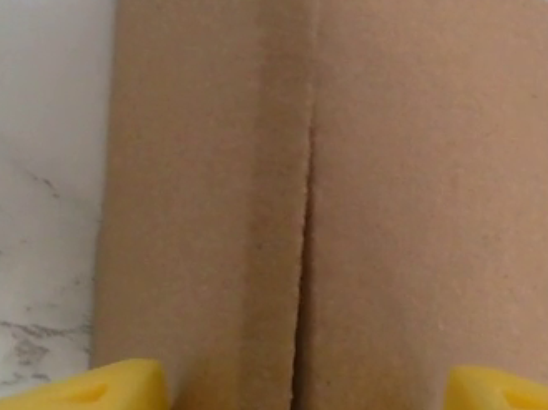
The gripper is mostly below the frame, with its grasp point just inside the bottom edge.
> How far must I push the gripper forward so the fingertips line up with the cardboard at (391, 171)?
Roughly 1.9 cm.
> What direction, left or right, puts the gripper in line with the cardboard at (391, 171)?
Right.
